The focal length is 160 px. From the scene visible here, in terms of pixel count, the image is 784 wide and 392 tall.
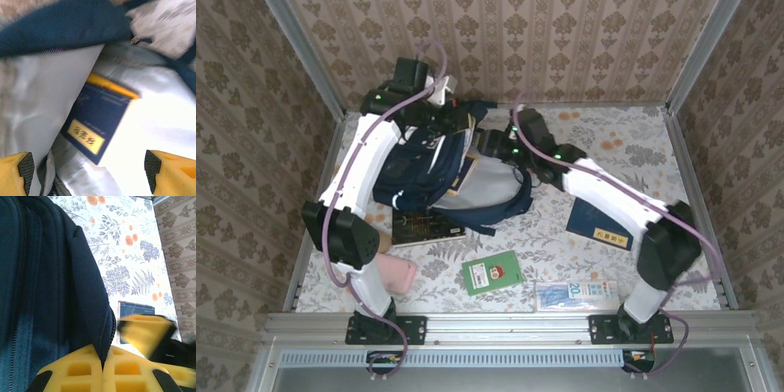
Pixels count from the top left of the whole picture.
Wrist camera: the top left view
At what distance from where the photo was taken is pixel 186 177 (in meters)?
0.064

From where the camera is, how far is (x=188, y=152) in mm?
215

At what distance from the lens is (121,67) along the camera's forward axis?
12.38 inches

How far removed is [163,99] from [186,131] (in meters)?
0.055

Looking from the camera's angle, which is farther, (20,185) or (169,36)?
(169,36)

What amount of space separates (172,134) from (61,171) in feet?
0.736

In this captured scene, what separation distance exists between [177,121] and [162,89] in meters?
0.052

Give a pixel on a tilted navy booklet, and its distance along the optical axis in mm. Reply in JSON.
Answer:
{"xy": [96, 118], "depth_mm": 302}

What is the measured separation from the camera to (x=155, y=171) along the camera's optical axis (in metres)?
0.083

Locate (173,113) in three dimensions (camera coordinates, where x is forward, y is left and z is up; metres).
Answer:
(0.237, -0.109, -0.022)

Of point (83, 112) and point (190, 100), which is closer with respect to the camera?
point (190, 100)

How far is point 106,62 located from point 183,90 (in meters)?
0.162

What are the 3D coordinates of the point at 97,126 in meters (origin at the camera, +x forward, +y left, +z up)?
(0.295, 0.002, -0.052)

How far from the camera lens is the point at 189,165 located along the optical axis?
74 mm

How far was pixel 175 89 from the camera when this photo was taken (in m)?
0.242

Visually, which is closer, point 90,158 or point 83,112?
point 90,158

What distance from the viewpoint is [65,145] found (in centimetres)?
33.5

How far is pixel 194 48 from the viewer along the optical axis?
1.003 feet
